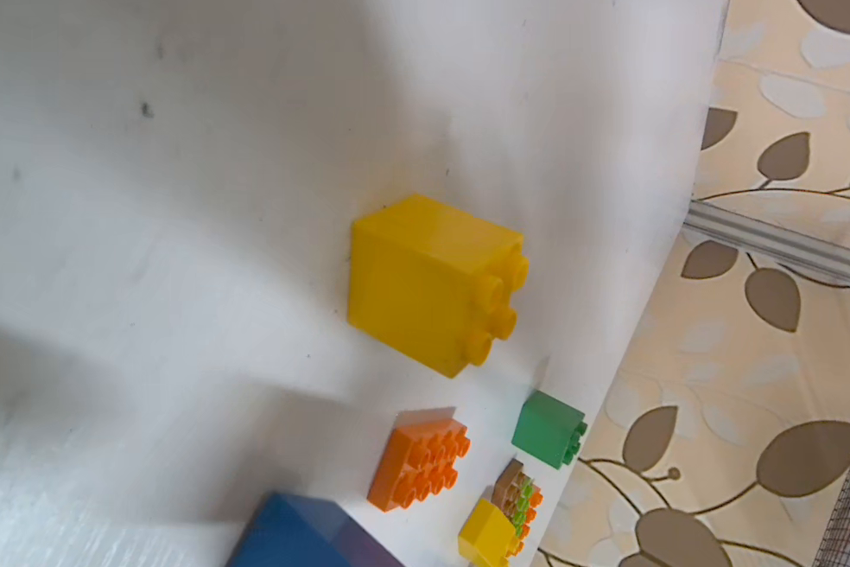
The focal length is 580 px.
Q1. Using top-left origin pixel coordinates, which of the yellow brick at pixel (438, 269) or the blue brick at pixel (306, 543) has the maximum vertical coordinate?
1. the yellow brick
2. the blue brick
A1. 2

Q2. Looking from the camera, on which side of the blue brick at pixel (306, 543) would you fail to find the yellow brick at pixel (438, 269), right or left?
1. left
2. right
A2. 1

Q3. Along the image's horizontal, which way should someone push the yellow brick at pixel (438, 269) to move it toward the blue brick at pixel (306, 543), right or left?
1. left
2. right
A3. 1

